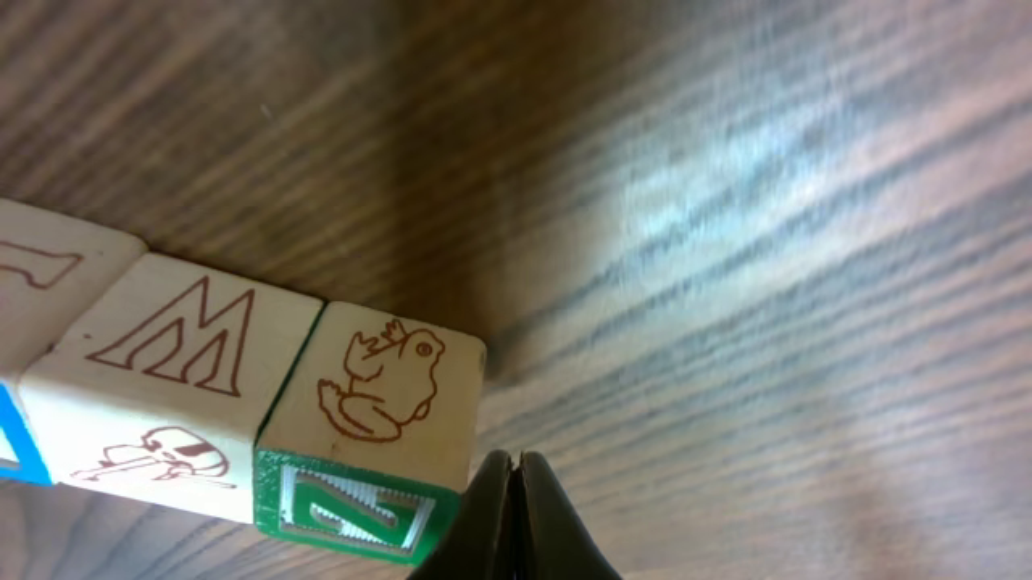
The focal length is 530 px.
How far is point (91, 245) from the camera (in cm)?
8.6
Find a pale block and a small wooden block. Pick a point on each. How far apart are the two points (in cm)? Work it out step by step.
Pale block: at (66, 256), depth ≈ 8.4 cm
Small wooden block: at (152, 389), depth ≈ 7.5 cm
Gap in the image plane ≈ 2.8 cm
Depth gap = 8.4 - 7.5 = 0.9 cm
Straight-line distance = √(gap in the image plane² + depth gap²) = √(2.8² + 0.9²) = 2.9 cm
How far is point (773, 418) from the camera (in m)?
0.108
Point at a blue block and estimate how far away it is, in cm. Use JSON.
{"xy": [29, 472], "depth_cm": 8.4}
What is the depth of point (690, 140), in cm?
7.2
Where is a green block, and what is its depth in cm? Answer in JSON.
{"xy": [334, 506], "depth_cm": 8.2}
